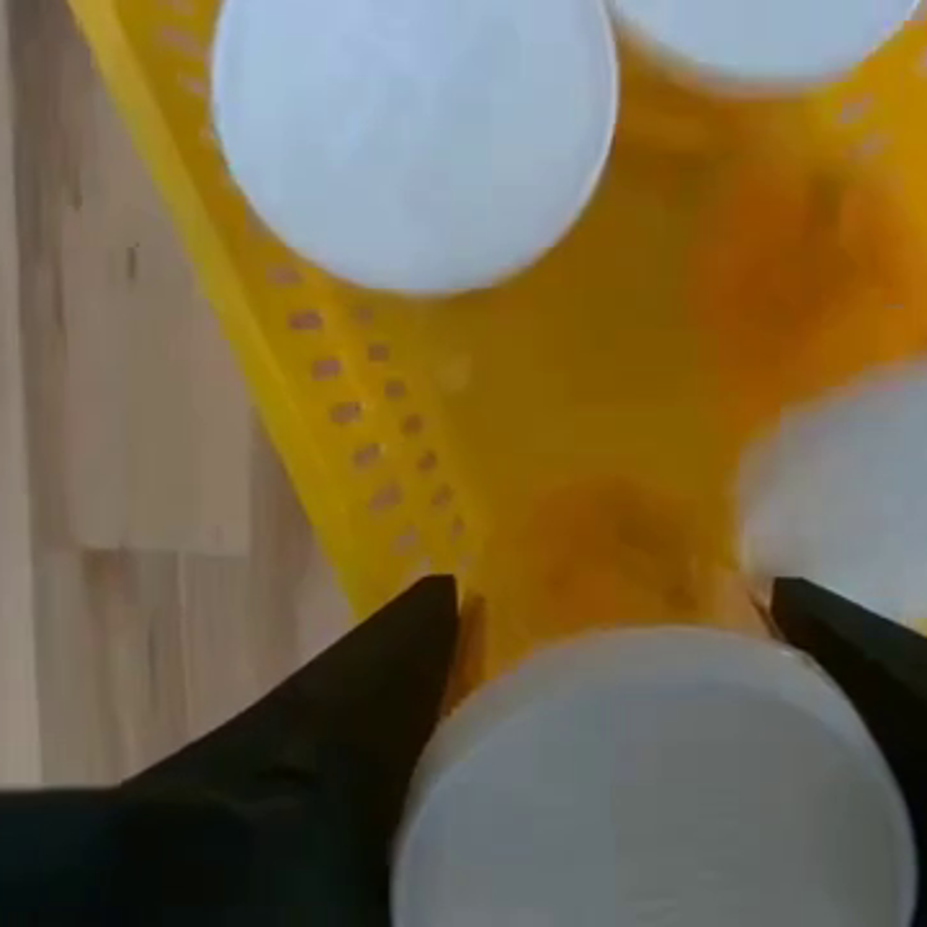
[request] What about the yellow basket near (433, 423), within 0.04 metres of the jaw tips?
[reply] no
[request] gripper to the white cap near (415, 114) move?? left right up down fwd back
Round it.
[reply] 0.02 metres to the left, 0.06 metres up, 0.00 metres forward
